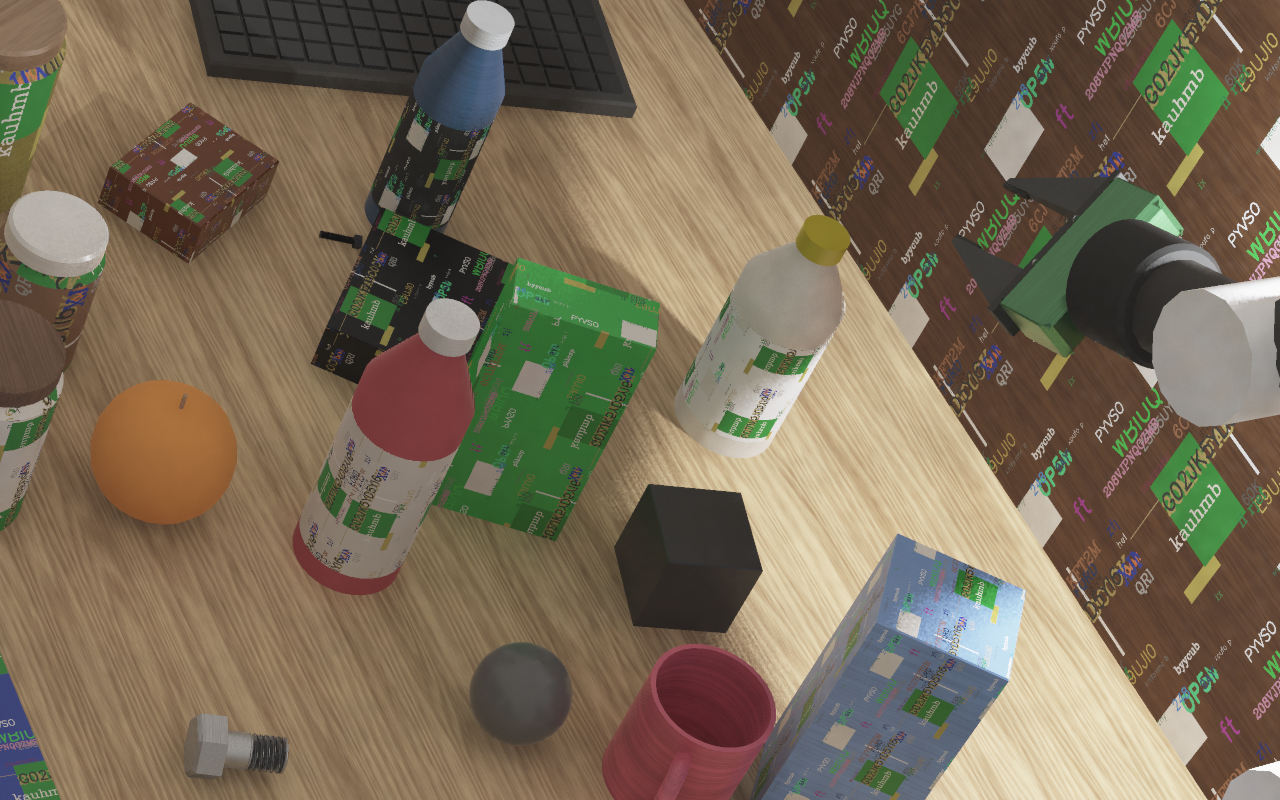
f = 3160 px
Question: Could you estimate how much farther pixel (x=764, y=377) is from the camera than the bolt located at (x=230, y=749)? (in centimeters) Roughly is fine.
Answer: 27

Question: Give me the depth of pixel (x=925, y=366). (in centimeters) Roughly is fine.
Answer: 209

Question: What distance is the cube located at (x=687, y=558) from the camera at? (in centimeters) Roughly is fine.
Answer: 180

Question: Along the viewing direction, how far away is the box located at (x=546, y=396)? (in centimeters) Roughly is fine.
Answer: 177

